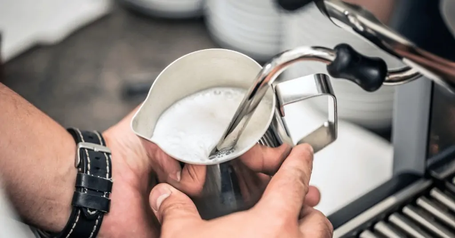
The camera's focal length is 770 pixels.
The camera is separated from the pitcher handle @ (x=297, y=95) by 19.3 inches.
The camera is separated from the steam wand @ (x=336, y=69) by 18.5 inches.
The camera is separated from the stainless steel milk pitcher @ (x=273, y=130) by 19.0 inches.
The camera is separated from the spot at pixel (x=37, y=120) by 24.3 inches.
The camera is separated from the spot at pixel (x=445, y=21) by 17.8 inches.
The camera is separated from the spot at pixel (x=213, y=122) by 20.4 inches.
